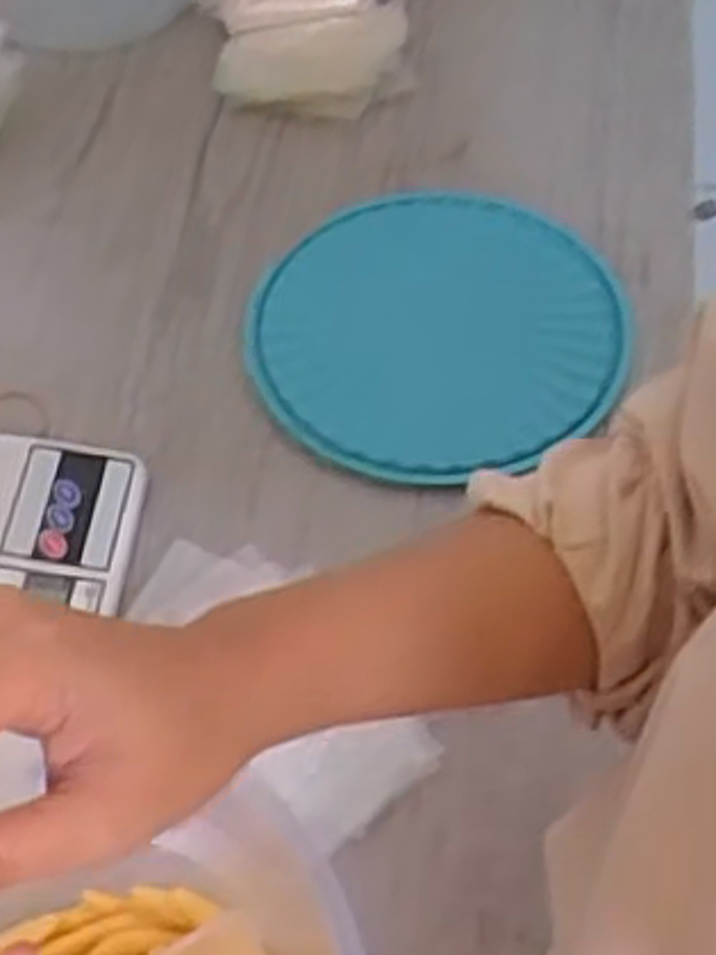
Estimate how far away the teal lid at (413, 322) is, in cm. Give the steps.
Edge pixels: (242, 337), (630, 337)
Physical size ~ 21.4 cm
Size in pixels = 630 - 242 = 388 px
Focal length ~ 1350 px
Distance = focal length * physical size / size in pixels = 1350 * 21.4 / 388 = 74.5 cm
